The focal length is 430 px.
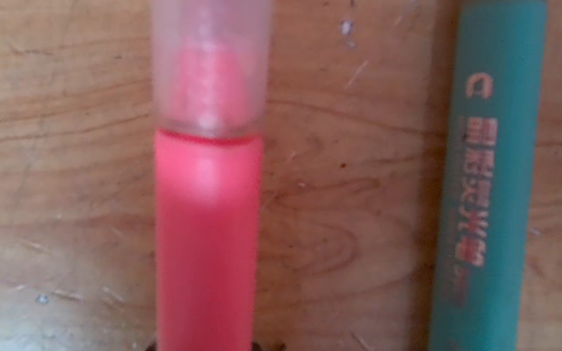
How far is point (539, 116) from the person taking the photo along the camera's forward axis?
0.108 metres

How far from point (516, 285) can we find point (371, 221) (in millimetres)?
28

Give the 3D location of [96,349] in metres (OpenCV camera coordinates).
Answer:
(-0.042, 0.037, 0.097)

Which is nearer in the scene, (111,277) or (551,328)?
(111,277)

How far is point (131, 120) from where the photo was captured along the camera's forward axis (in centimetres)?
9.1

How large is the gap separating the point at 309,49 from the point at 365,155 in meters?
0.026

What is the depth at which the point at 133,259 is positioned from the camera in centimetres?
9.5

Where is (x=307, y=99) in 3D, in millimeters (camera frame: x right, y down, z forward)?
(5, -16, 98)

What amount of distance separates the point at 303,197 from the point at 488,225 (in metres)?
0.036

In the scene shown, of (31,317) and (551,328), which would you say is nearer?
(31,317)

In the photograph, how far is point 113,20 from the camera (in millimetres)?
87

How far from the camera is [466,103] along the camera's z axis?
9.6 centimetres

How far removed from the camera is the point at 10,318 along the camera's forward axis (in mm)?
92

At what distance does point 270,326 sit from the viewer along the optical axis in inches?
4.08

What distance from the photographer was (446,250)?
0.331 ft

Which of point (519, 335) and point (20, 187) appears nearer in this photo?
point (20, 187)

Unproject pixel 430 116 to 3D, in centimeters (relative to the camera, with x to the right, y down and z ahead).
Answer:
(3.2, -1.3, 10.4)

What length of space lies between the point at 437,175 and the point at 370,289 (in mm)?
28

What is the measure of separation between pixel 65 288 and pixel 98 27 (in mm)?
55

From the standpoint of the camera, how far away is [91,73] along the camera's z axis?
0.287ft

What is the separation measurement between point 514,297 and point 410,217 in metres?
0.023
